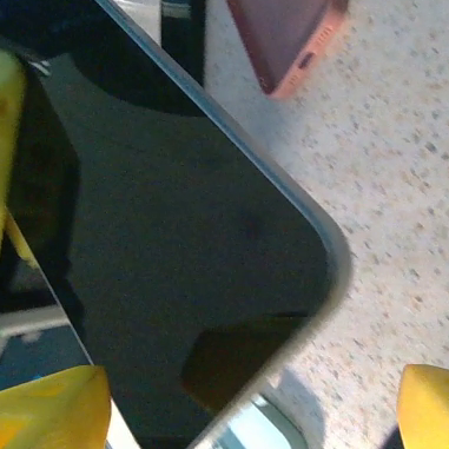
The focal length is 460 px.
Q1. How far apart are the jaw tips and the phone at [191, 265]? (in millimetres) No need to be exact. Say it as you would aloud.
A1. twenty-eight millimetres

